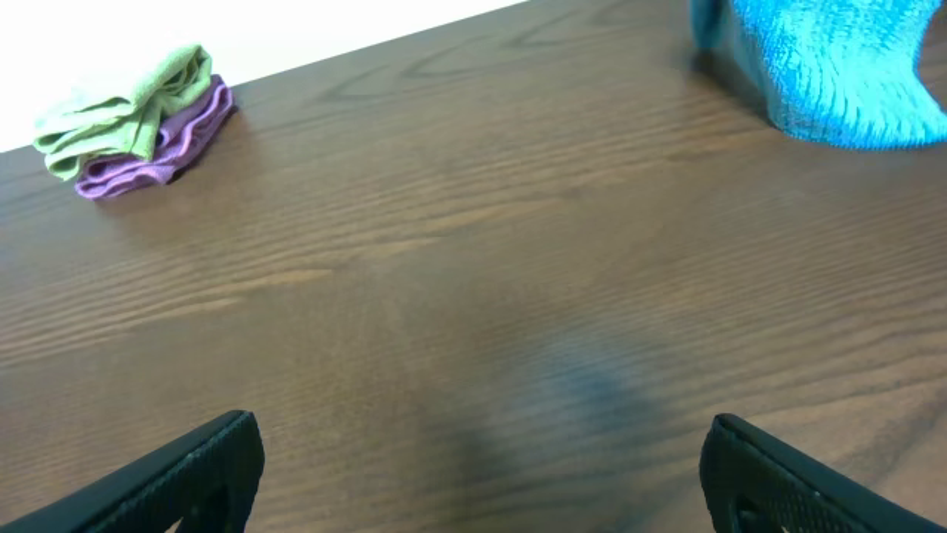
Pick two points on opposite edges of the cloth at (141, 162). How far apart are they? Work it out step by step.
Physical span ≈ 16.0 cm
Opposite edges: (89, 199), (232, 101)
Apparent span = √((232 - 89)² + (199 - 101)²) = 173 px
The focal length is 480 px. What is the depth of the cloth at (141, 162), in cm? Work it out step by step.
Depth = focal length × physical span / apparent span = 480 × 16.0 / 173 = 44.4 cm
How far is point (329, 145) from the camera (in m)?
0.427
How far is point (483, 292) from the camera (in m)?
0.283
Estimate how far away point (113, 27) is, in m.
0.509
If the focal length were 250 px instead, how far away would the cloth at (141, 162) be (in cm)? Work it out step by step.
Depth = focal length × physical span / apparent span = 250 × 16.0 / 173 = 23.1 cm
